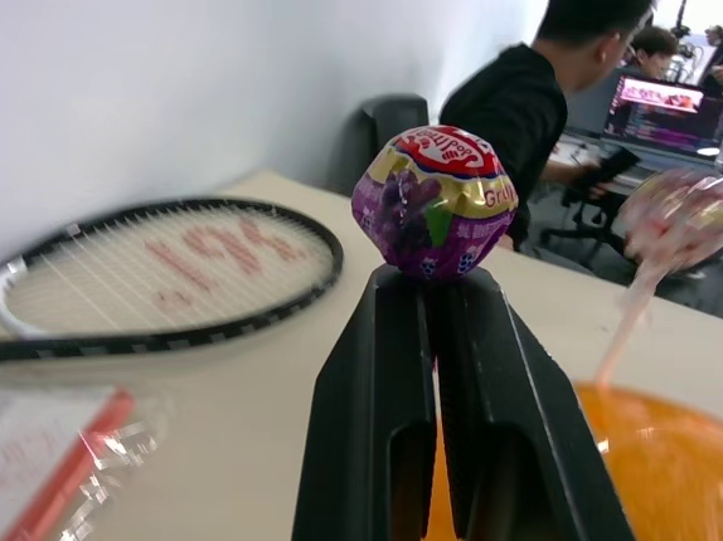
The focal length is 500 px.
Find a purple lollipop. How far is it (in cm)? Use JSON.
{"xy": [436, 201], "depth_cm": 7.9}
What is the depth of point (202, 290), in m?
0.477
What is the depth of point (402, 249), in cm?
8.2
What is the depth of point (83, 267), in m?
0.469
